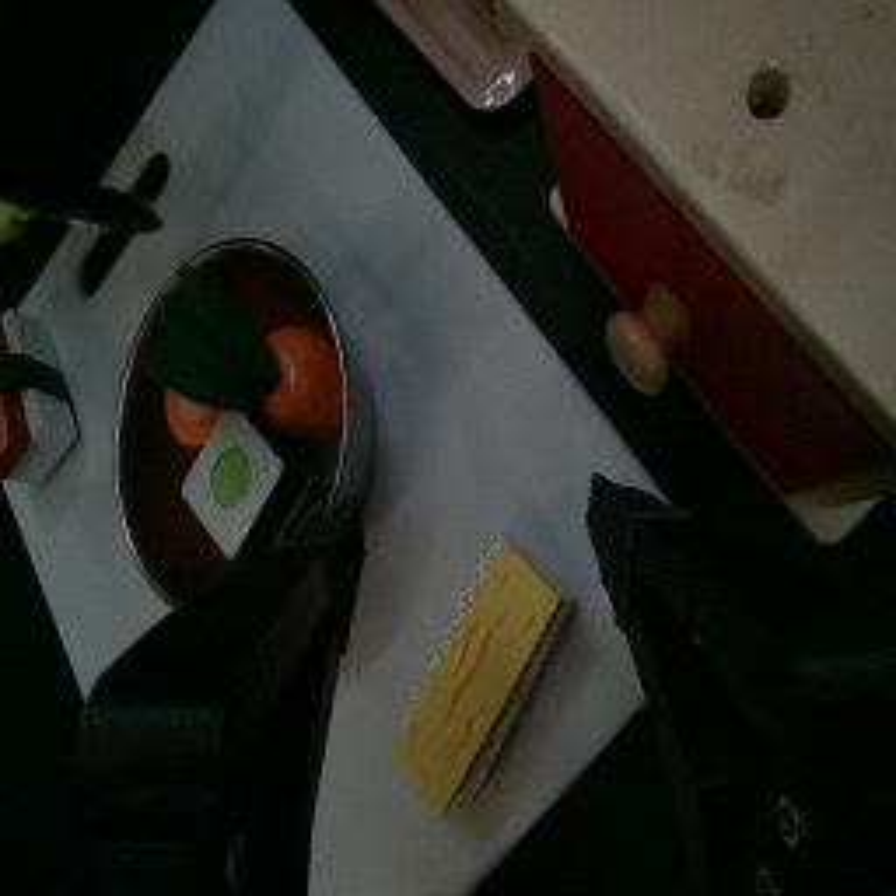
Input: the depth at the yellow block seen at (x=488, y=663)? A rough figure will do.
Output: 19 cm
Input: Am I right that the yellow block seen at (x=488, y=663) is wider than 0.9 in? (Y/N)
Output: Y
